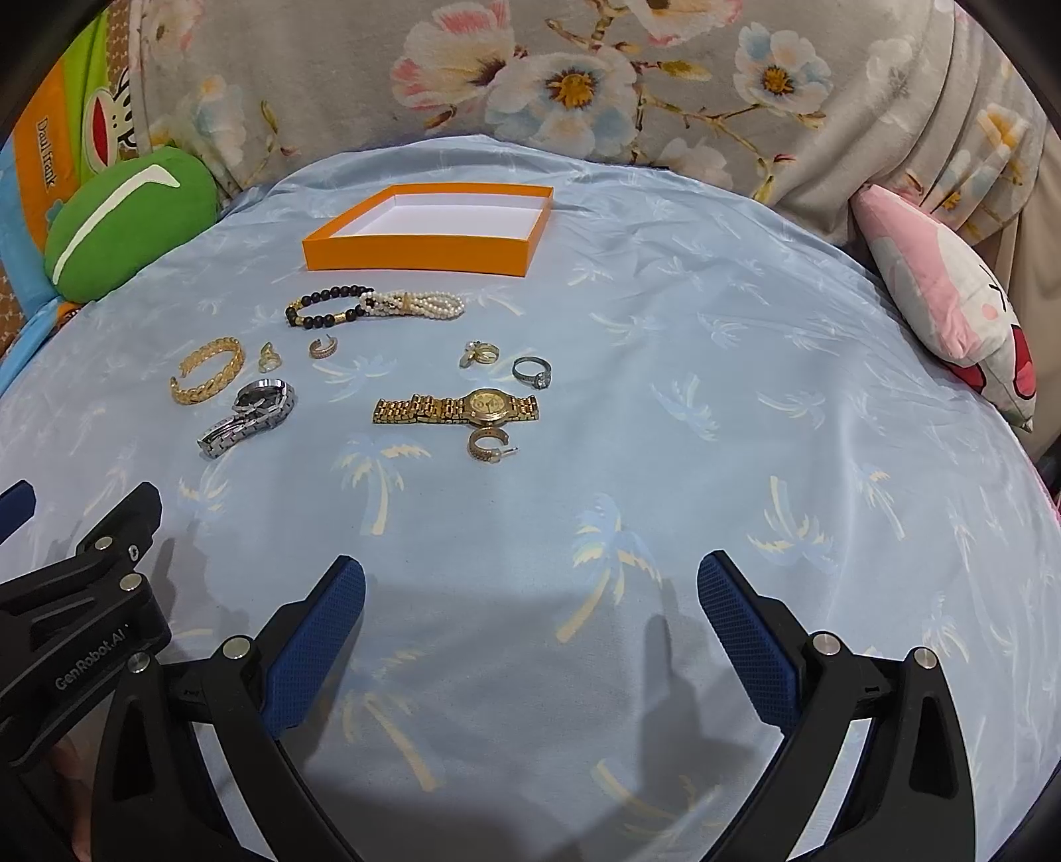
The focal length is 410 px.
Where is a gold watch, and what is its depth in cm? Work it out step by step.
Position in the image: (488, 408)
Endpoints: (375, 407), (537, 407)
Size in pixels = 537 − 375 = 162 px
Actual size ≈ 7.8 cm
Distance = focal length × actual size ÷ size in pixels = 410 × 7.8 ÷ 162 = 19.7 cm
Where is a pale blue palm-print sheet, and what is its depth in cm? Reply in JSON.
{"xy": [536, 692], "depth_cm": 11.0}
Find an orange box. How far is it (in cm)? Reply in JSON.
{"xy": [384, 223], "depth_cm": 39.8}
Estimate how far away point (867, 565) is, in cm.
14.2
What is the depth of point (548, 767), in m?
0.09
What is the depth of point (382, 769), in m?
0.09
